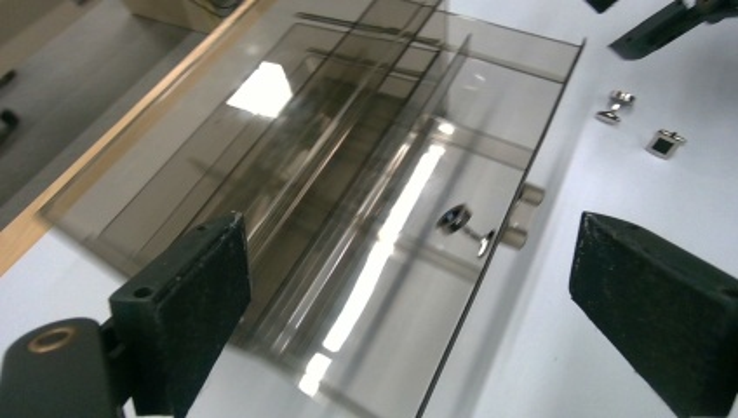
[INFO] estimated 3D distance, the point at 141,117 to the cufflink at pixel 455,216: 0.36 metres
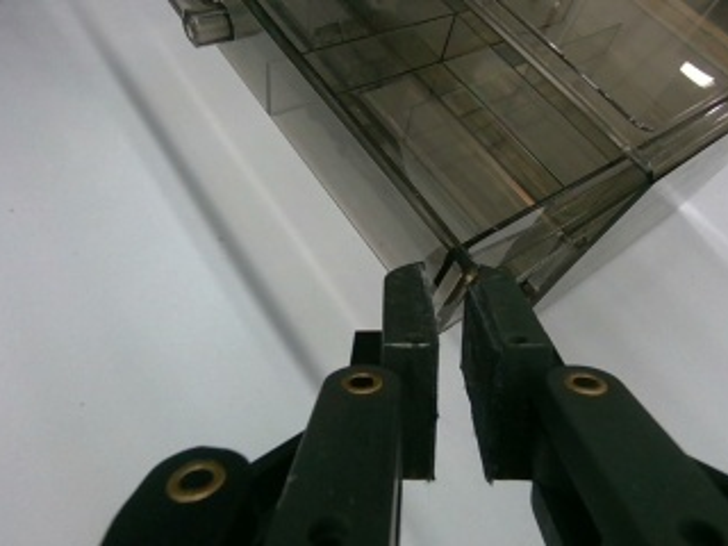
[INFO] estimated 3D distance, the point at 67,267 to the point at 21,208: 0.04 metres
